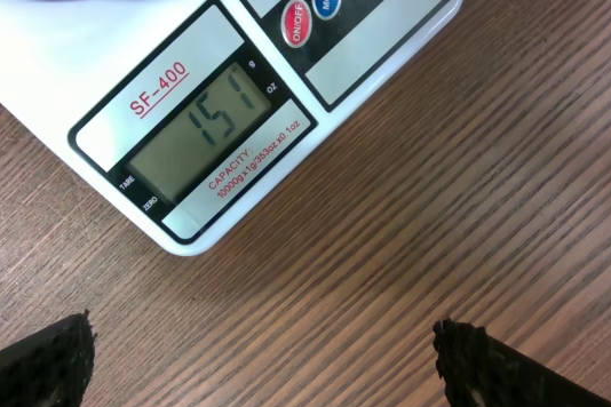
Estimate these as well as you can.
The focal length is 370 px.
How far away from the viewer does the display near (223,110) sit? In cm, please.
12.9
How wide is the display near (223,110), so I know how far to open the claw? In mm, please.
20
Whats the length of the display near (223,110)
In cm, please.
5.0
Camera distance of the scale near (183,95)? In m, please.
0.125
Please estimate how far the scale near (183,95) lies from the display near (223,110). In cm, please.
1.4
